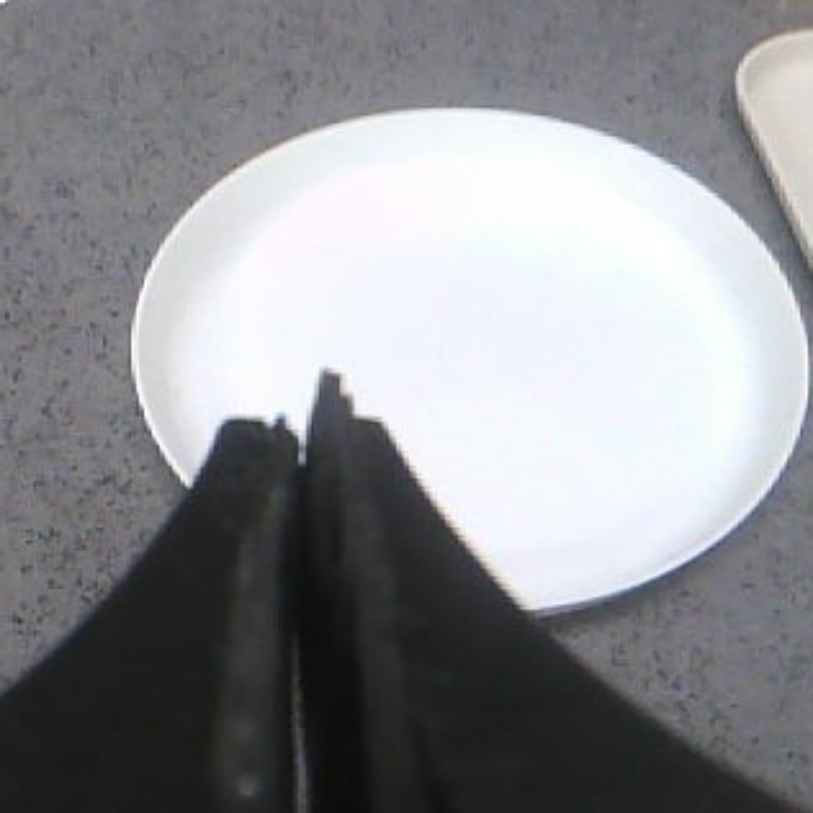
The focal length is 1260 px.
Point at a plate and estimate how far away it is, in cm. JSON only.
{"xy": [559, 320], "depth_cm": 37.9}
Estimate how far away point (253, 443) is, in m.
0.113
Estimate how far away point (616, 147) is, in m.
0.407
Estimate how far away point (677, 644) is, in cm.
30.3
